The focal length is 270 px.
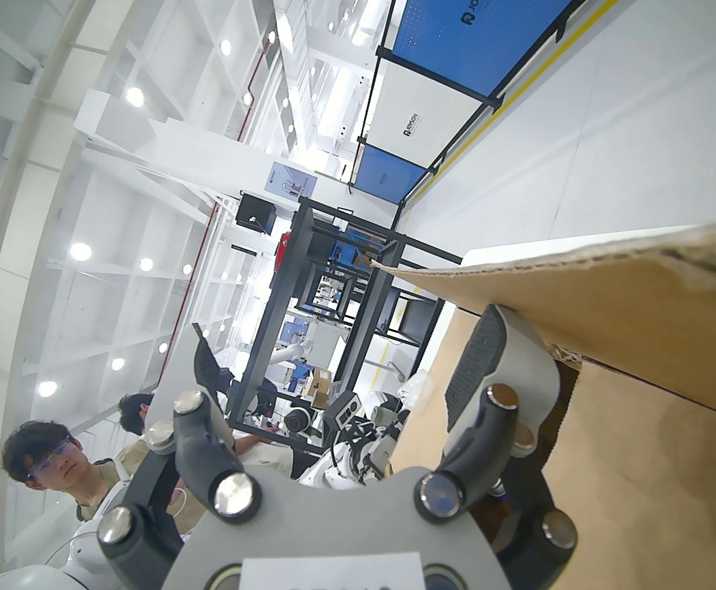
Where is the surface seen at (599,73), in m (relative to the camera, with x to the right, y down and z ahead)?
(1.204, -1.101, 1.277)

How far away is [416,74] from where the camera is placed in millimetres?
2283

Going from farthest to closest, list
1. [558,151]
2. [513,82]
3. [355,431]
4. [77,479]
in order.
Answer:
[513,82] → [558,151] → [77,479] → [355,431]

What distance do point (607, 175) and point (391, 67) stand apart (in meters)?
1.991

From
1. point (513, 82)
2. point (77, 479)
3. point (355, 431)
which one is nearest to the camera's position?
point (355, 431)

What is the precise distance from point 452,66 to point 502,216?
1386 mm

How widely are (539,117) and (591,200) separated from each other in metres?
0.920

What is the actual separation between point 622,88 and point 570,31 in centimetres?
90.6

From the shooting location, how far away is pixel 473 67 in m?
2.094

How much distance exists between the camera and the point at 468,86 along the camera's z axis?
2.274 meters

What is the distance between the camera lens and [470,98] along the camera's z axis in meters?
2.366

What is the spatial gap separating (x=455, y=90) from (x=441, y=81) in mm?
155

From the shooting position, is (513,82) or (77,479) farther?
(513,82)

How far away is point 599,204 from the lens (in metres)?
1.104

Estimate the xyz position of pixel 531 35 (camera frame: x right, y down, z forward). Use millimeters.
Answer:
(1166, -1739, 1740)

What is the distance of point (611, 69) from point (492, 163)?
0.959m

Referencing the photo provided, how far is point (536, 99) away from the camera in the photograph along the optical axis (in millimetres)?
1800

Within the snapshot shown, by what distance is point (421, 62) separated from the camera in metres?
2.176

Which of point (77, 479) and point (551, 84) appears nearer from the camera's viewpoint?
point (77, 479)

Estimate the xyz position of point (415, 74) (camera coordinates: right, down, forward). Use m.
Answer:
(0.476, -1.852, 2.286)

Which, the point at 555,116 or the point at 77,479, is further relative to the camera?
the point at 555,116

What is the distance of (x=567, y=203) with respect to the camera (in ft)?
4.214

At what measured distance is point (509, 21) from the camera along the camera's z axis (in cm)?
169.7
